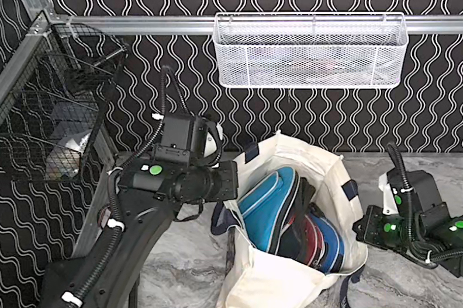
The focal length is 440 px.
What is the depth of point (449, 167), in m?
1.206
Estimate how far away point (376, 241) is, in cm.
75.3
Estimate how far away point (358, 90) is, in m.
1.118
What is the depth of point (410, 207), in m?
0.657
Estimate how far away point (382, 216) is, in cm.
75.8
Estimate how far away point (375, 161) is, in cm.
124.4
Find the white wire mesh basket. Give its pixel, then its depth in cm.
(311, 49), 129.6 cm
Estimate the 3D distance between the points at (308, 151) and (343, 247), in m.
0.207
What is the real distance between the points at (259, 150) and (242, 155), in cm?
4.6
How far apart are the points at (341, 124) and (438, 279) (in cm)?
48.4
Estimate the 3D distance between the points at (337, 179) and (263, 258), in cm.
25.7
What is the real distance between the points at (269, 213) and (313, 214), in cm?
20.0
